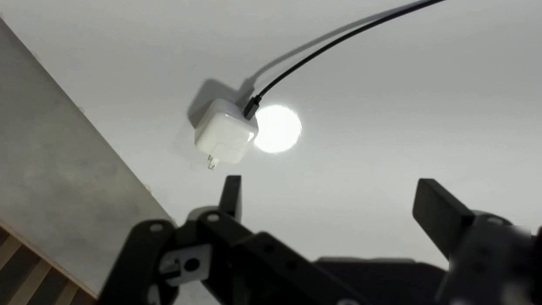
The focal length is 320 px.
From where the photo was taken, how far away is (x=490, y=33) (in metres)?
0.281

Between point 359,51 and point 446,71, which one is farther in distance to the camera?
point 446,71

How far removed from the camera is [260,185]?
13.72 inches

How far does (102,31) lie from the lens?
24.1 centimetres

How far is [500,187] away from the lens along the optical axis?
1.317 ft

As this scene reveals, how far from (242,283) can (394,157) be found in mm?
294

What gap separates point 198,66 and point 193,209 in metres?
0.166

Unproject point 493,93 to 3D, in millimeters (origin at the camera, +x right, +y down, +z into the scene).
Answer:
(221, -59, 317)

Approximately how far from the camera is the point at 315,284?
75mm

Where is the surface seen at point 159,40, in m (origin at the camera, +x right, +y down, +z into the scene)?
(-0.086, -0.087, 0.249)

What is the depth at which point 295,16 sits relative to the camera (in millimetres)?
251

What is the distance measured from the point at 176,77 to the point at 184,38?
0.034 meters

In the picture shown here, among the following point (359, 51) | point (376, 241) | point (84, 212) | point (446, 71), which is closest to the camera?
point (359, 51)

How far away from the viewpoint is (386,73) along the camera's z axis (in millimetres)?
289

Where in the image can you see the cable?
[323,48]

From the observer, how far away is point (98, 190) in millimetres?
338

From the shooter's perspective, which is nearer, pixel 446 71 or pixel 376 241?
pixel 446 71

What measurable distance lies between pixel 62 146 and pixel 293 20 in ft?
0.790

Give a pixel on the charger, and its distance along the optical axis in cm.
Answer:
(226, 131), 27.2 cm
